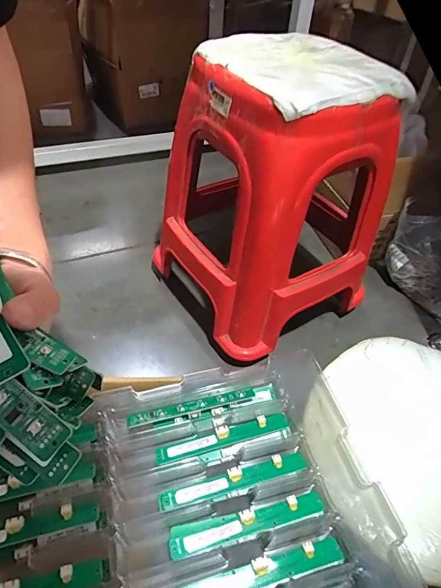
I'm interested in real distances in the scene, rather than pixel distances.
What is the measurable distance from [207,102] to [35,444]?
58.1cm

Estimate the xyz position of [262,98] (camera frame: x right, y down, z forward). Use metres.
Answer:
(0.057, -0.266, 0.537)

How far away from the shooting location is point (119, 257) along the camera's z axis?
107.2cm

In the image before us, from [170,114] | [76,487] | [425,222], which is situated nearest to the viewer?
[76,487]

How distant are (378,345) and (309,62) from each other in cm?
47.4

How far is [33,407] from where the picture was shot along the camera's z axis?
190mm

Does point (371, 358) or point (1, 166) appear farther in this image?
point (371, 358)

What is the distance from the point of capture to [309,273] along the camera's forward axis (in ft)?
2.622

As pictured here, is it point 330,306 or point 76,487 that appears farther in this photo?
point 330,306

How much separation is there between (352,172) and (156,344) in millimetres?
615

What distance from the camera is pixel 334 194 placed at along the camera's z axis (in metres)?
1.073

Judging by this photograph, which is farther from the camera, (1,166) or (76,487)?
(76,487)

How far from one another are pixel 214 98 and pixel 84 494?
557mm

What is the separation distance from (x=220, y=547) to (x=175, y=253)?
599mm

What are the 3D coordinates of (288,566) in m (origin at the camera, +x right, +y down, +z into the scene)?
(0.056, 0.226, 0.328)

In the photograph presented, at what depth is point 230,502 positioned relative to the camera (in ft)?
1.224

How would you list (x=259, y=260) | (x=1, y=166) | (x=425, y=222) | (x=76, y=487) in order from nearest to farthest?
(x=1, y=166) < (x=76, y=487) < (x=259, y=260) < (x=425, y=222)

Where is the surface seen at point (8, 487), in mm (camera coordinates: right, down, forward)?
(-195, 178, 363)

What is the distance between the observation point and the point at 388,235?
108.2cm

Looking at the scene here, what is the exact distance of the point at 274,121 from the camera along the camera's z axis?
1.768 ft

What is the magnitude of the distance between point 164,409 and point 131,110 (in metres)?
1.416

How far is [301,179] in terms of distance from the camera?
560mm

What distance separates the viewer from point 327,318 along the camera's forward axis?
0.970 meters
